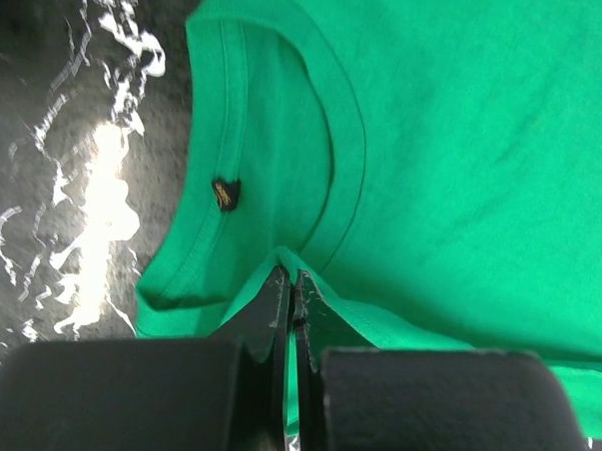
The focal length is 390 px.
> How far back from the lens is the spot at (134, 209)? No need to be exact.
20 cm
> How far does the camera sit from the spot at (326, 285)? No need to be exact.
23 cm
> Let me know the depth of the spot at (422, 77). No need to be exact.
21 cm
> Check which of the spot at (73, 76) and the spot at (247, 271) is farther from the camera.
the spot at (247, 271)
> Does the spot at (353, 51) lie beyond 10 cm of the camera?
yep
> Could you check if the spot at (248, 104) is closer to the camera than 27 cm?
yep
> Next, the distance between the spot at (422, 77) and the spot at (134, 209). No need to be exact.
17 cm
